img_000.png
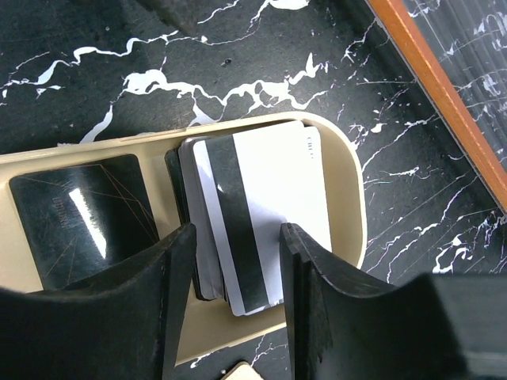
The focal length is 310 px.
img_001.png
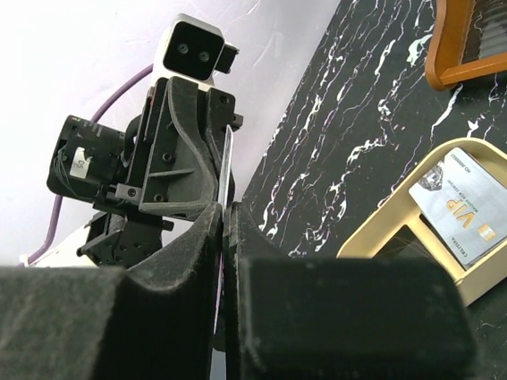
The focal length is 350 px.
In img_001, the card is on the right.
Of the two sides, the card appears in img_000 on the left.
